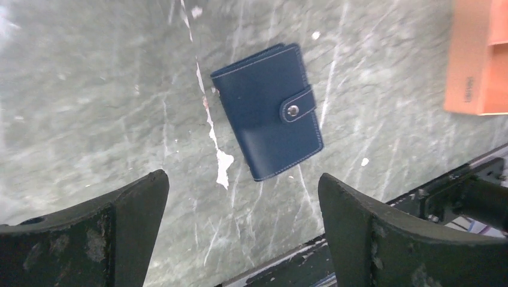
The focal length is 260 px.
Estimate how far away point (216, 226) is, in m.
0.250
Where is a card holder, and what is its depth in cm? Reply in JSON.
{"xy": [262, 84], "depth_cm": 21.1}
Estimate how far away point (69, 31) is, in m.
0.169
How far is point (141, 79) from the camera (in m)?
0.193
